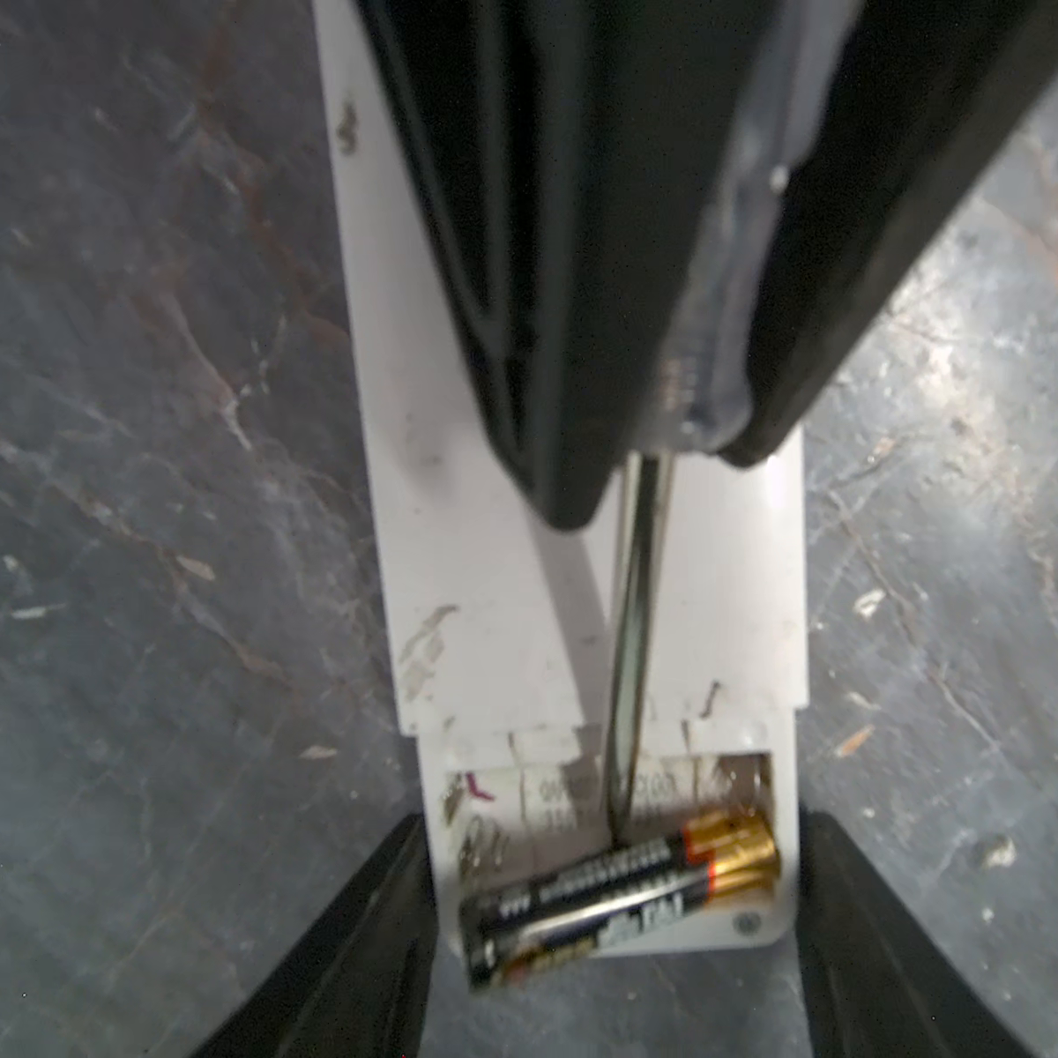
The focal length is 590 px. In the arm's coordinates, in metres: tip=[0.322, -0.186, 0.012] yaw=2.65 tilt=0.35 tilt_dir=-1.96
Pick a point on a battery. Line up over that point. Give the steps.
Battery: pixel (547, 920)
Going straight down, the gripper lands at: (609, 853)
Error right in the image ≈ -0.009 m
Error up in the image ≈ 0.001 m
Image right, in the arm's axes = (cos(yaw), sin(yaw)) = (cos(2.65), sin(2.65)) = (-0.882, 0.472)
Image up, in the arm's axes = (-sin(yaw), cos(yaw)) = (-0.472, -0.882)
Move = error right * image right + error up * image up = -0.009 * (-0.882, 0.472) + 0.001 * (-0.472, -0.882) = (0.007, -0.005) m
Target = tip + move = (0.322, -0.186) + (0.007, -0.005) = (0.329, -0.191) m
Length of the move = sqrt(0.007^2 + (-0.005)^2) = 0.009 m
Lined up already (within 0.02 m)? 0.009 < 0.02, so yes
